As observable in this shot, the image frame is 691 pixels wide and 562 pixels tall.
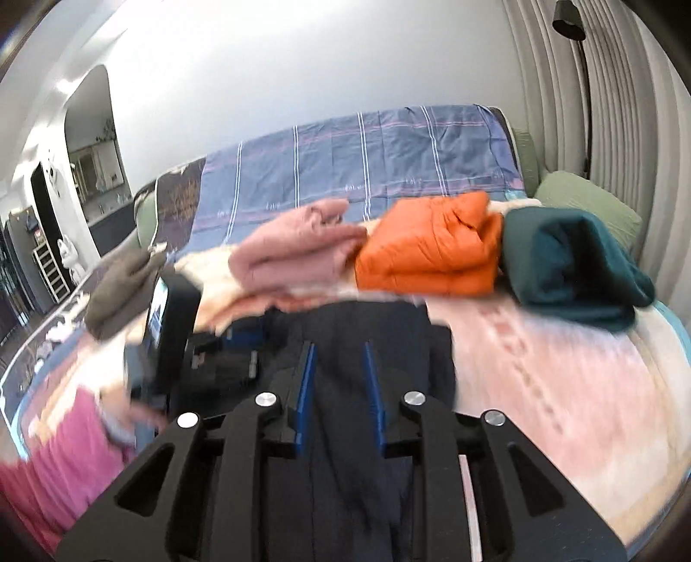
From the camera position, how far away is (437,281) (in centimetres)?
36.8

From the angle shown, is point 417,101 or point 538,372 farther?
point 417,101

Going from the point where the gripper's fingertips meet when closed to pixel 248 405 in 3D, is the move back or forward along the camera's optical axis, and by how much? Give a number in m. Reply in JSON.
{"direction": "back", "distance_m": 0.057}

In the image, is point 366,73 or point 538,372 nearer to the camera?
point 538,372

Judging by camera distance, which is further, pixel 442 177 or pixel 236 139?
pixel 236 139

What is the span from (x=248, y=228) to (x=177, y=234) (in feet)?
1.689

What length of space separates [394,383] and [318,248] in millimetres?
399

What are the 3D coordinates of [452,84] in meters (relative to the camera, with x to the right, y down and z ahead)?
(0.565, -1.004, 0.992)

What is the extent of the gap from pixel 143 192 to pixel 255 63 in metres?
1.065

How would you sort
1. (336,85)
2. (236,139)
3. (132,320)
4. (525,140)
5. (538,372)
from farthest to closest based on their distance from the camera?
(236,139) → (336,85) → (525,140) → (132,320) → (538,372)

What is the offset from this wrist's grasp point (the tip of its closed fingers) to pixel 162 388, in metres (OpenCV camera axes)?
(-0.146, 0.050, 0.037)

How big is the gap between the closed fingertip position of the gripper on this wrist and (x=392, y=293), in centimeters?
28.7

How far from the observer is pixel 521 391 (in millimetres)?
206

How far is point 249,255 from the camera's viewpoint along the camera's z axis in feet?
1.565

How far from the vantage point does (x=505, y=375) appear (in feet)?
0.748

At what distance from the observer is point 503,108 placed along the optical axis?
1004 mm

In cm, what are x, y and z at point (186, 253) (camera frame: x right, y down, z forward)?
(-68.2, -12.2, 102.9)

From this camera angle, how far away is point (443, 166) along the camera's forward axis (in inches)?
38.29

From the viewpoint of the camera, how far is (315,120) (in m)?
1.176

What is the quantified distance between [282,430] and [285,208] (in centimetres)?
112.5

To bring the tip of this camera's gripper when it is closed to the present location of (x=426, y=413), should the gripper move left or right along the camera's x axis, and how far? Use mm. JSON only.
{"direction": "right", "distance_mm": 23}

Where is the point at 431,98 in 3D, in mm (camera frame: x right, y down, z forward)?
(448, -915, 1051)

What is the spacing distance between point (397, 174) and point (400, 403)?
1.076 meters

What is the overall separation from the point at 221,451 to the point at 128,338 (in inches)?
22.68

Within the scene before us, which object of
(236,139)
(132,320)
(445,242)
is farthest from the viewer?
(236,139)

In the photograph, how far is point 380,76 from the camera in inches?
40.51

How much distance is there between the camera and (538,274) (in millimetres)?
249
